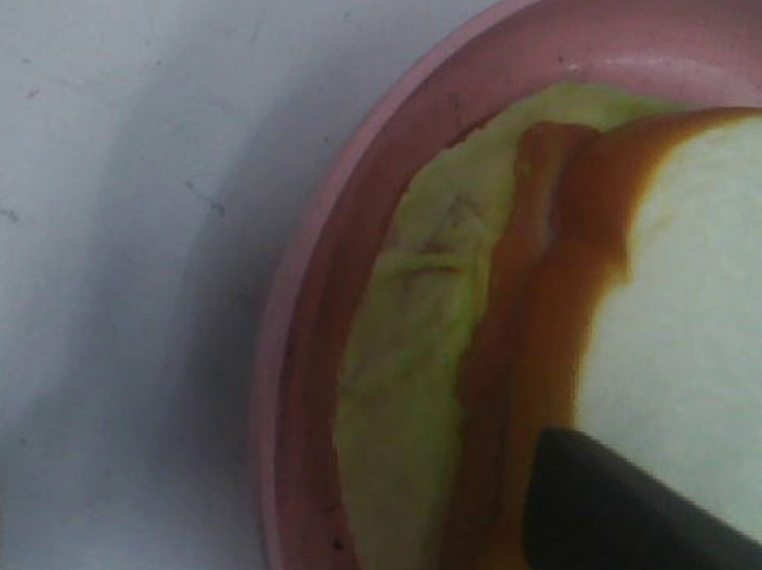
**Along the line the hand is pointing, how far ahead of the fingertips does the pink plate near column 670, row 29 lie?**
Around 8.7 centimeters to go.

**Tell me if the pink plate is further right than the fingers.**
Yes

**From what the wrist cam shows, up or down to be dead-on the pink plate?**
Up in the wrist-cam view.

